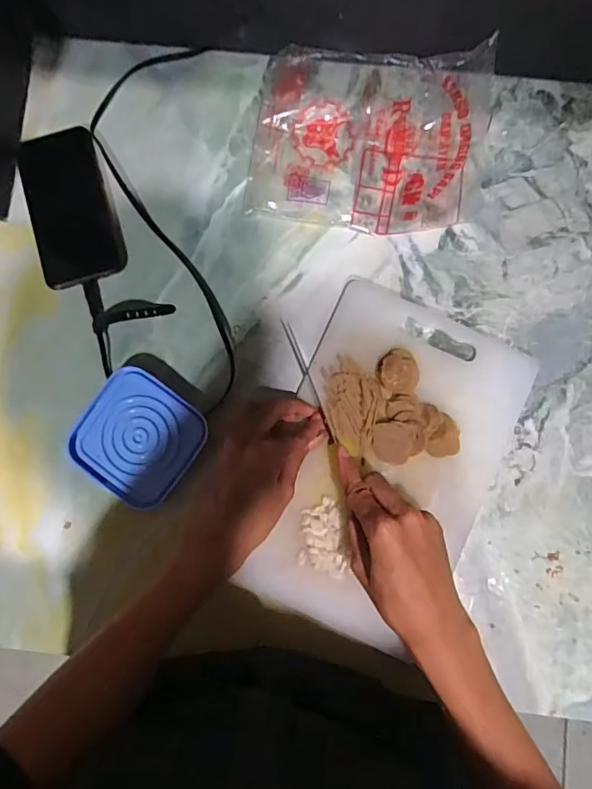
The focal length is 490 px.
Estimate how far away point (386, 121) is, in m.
0.45
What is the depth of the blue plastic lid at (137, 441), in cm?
45.3
